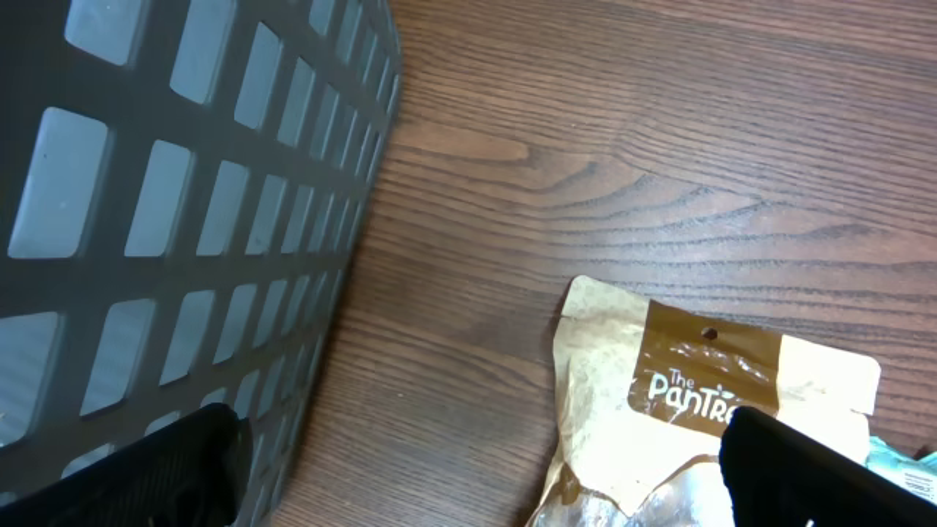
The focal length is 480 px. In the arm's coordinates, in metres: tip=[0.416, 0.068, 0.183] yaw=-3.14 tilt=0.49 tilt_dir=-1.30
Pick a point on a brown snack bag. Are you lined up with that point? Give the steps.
Brown snack bag: pixel (662, 366)
Where the gripper would land: (512, 328)
Offset right in the image: about 0.078 m
Offset up in the image: about -0.014 m
Image right, in the arm's axes = (cos(yaw), sin(yaw)) = (cos(-3.14), sin(-3.14)) = (-1.000, -0.002)
Image up, in the arm's axes = (-sin(yaw), cos(yaw)) = (0.002, -1.000)
Move = offset right * image right + offset up * image up = 0.078 * (-1.000, -0.002) + (-0.014) * (0.002, -1.000) = (-0.078, 0.014) m
New position = tip + move = (0.416, 0.068) + (-0.078, 0.014) = (0.338, 0.082) m
Length of the move = sqrt((-0.078)^2 + 0.014^2) = 0.079 m
Lined up (within 0.02 m)? 0.079 >= 0.02, so no
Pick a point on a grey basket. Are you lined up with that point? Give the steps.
Grey basket: pixel (199, 110)
Where the gripper would land: (512, 328)
Offset right in the image: about -0.064 m
Offset up in the image: about 0.069 m
Image right, in the arm's axes = (cos(yaw), sin(yaw)) = (cos(-3.14), sin(-3.14)) = (-1.000, -0.002)
Image up, in the arm's axes = (-sin(yaw), cos(yaw)) = (0.002, -1.000)
Move = offset right * image right + offset up * image up = -0.064 * (-1.000, -0.002) + 0.069 * (0.002, -1.000) = (0.064, -0.069) m
New position = tip + move = (0.416, 0.068) + (0.064, -0.069) = (0.480, -0.001) m
Length of the move = sqrt(0.064^2 + (-0.069)^2) = 0.094 m
Lined up (within 0.02 m)? 0.094 >= 0.02, so no
